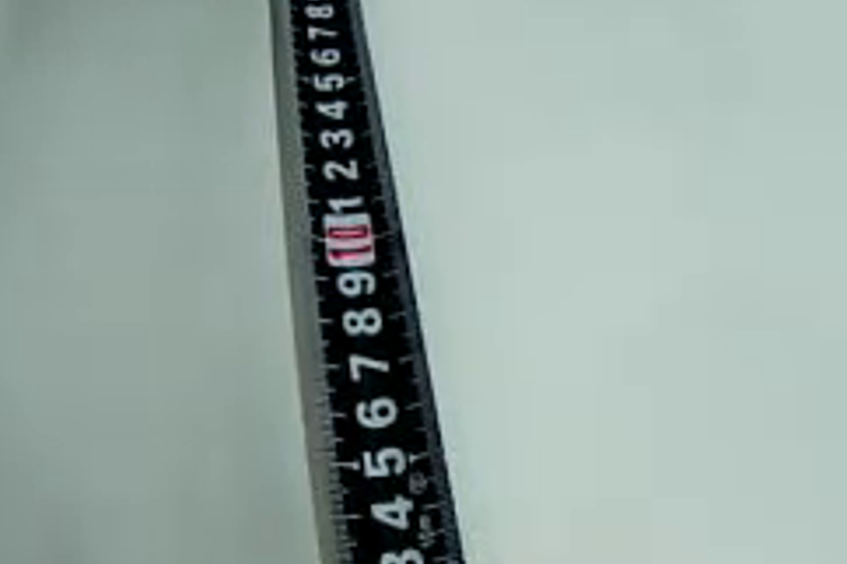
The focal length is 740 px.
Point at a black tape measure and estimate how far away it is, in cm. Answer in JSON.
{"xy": [383, 478], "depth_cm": 13.5}
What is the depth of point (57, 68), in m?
0.20
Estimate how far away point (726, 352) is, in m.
0.16
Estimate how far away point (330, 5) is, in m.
0.19
